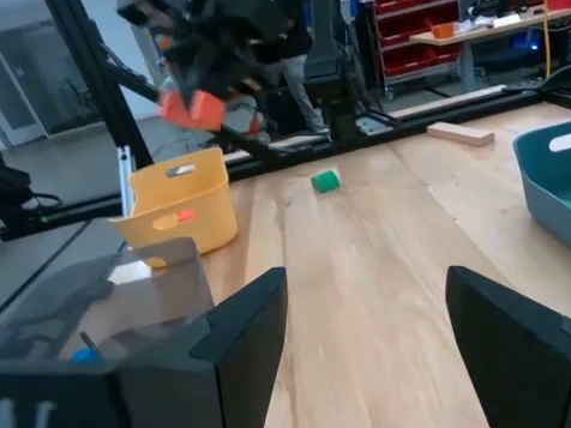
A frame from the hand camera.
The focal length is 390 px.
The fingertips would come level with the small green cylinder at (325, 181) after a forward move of 43.7 cm.
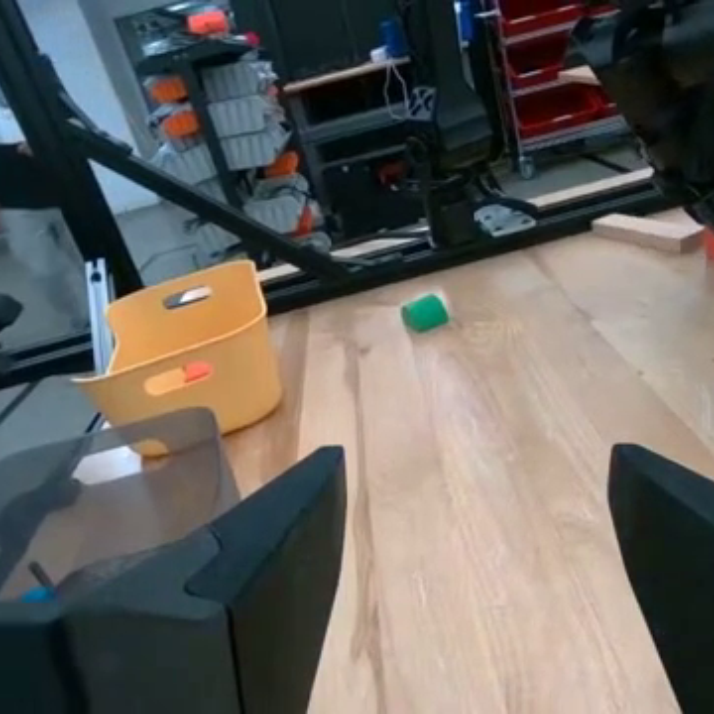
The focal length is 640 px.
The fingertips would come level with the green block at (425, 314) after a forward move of 43.8 cm.
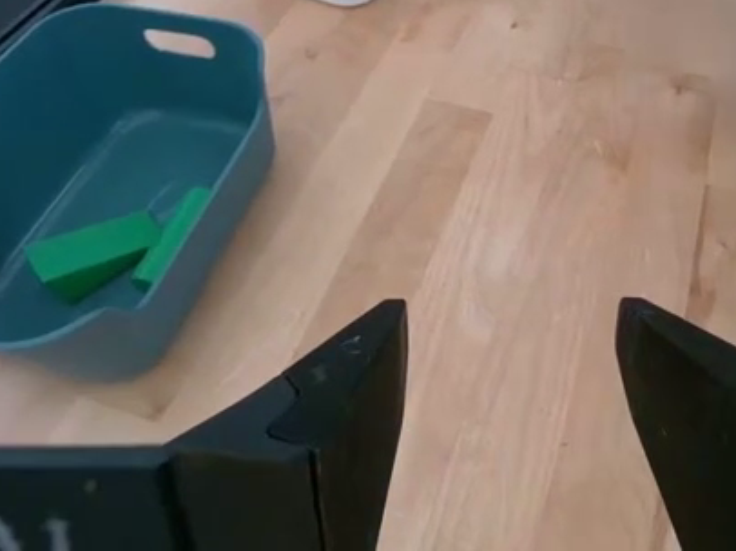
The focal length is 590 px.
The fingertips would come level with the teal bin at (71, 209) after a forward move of 23.9 cm.
